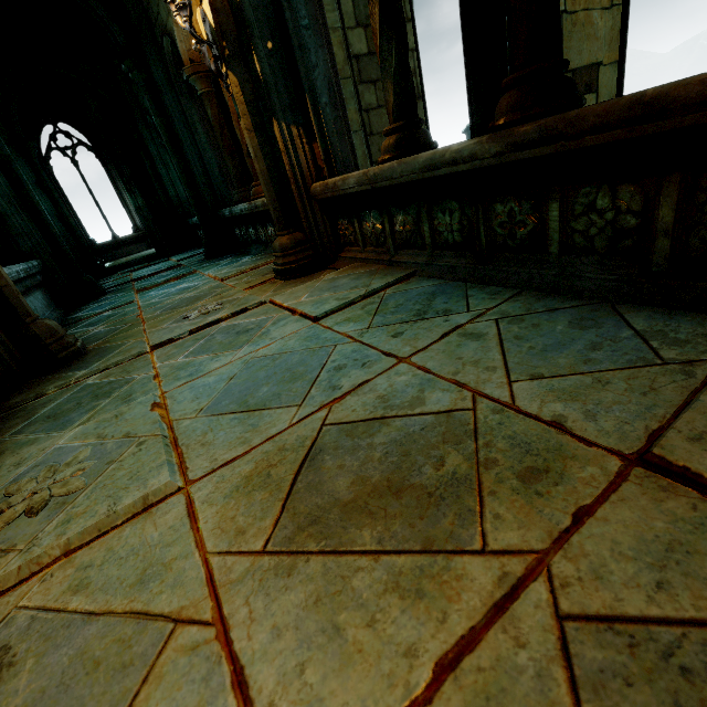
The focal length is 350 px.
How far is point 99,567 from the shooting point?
1023 mm

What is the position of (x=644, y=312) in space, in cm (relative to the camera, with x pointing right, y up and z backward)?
(121, 17, -147)

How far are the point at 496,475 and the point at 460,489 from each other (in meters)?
0.11

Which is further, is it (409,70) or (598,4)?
(598,4)

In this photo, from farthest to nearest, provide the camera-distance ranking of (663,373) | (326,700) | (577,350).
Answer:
(577,350) > (663,373) > (326,700)

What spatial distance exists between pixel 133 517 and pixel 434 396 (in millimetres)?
1113

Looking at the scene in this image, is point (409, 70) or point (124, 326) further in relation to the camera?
point (124, 326)

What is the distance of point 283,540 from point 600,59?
7.46m

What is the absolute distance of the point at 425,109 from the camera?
28.2 feet

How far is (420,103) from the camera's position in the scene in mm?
8531

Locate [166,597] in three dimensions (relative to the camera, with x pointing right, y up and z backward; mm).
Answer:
(-471, -612, -889)

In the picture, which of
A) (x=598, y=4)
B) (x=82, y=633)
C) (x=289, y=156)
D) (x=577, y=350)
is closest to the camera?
(x=82, y=633)

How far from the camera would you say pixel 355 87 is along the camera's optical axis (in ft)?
24.9

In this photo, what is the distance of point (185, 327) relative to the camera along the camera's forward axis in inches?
115

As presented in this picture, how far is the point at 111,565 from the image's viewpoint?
3.35ft

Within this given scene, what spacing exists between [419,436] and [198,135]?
22.7 ft

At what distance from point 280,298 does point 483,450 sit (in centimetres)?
229

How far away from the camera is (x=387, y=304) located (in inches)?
91.1

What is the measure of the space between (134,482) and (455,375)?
126cm

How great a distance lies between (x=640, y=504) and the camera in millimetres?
795

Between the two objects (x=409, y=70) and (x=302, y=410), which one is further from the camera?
(x=409, y=70)

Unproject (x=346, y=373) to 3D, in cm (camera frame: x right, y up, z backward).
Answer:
(-3, -10, -165)

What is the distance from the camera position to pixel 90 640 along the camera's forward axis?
84 centimetres
